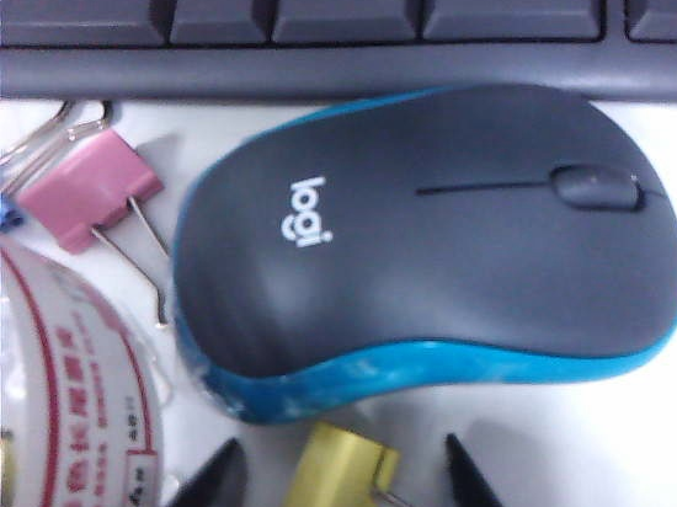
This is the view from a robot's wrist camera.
Which way should the end effector shift to line up with the mouse located at (431,252), left or right?
Answer:
right
Along the gripper's pointing direction, would the black keyboard located at (371,6) lie beyond a 10cm advance?
Answer:
no
How long is a straight line from the fingertips to the pink clip located at (90,191)? I need it in centimetres. Roughly is fine. Just the number.
Answer:
8
In this picture, how far from the camera is the pale-yellow clip located at (339,474)? I need it in centimetres. Roughly is fine. Just the number.
Answer:
9
Where does the mouse located at (431,252) lie vertically with respect to the gripper's line of approach, according to the wrist camera? I need it in centimetres. Roughly is fine. Just the number. Count down as positive.
Answer:
-3
In the tool frame, where vertically is the black keyboard located at (371,6) compared with the gripper's line of pointing? I need it in centimetres. Roughly is fine. Just the number. Count down as positive.
Answer:
-6
